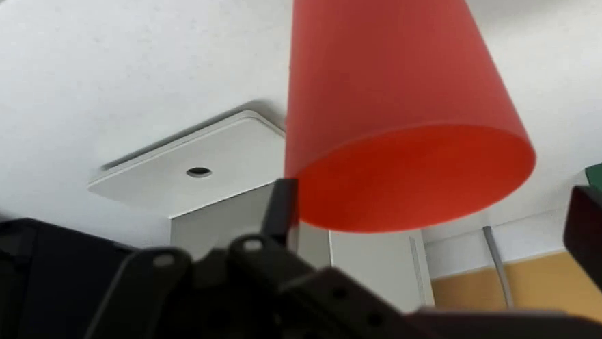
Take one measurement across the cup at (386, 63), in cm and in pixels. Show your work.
Actual size ~ 7.1 cm
Opposite edges: (290, 63), (493, 63)
Size in pixels = 493 - 290 = 203 px
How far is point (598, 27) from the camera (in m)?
0.344
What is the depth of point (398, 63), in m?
0.150
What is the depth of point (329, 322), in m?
0.084
